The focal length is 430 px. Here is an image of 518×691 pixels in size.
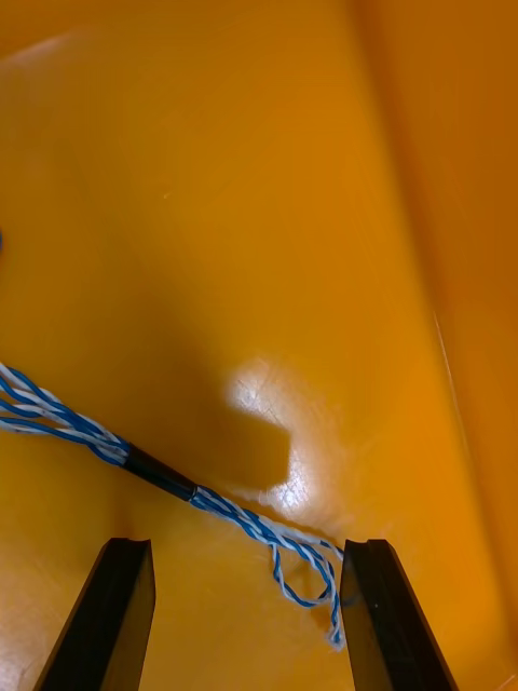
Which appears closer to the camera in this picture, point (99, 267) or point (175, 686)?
point (99, 267)

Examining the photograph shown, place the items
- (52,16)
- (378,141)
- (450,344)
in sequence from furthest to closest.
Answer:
(450,344) → (378,141) → (52,16)

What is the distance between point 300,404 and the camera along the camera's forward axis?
0.381 ft

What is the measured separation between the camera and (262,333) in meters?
0.107

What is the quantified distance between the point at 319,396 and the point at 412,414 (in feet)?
0.113

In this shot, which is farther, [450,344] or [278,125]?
[450,344]

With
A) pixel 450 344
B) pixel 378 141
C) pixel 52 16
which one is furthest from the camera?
pixel 450 344

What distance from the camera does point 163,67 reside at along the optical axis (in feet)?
0.280

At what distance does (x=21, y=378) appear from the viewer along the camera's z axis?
8.9 cm

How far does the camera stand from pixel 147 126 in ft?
0.286

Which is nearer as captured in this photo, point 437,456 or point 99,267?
point 99,267

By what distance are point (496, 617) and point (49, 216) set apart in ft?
0.714

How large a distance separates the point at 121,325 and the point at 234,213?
0.119 feet

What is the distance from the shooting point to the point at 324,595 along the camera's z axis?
13.6 centimetres

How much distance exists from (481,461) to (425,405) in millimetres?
31

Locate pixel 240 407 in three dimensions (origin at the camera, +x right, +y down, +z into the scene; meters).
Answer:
(-0.003, 0.016, 0.110)

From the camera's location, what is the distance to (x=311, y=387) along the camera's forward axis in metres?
0.116

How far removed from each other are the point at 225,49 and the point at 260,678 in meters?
0.177

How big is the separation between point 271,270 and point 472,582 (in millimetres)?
149

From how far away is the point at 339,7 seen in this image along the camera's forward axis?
0.095 meters

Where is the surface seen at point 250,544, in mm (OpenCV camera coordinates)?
(0, 57, 121)

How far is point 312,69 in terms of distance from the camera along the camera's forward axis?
0.096m

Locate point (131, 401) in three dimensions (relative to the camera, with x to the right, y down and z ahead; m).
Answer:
(-0.028, 0.013, 0.100)
